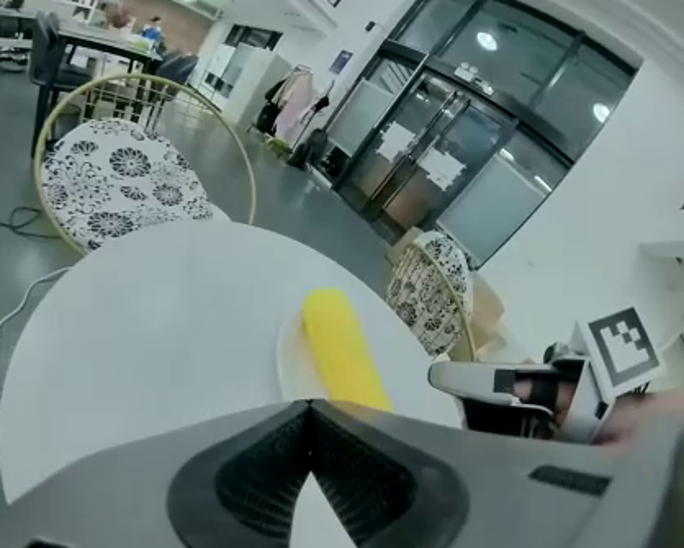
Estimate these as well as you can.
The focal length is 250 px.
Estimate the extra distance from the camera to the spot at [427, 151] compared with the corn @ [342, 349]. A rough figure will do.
roughly 3165 mm
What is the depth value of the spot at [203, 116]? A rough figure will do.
roughly 3117 mm
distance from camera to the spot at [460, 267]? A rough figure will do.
roughly 638 mm
